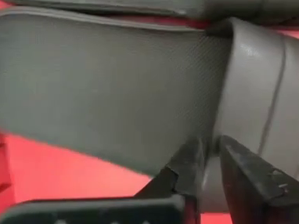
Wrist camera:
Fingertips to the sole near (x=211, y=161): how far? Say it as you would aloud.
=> Eleven millimetres.
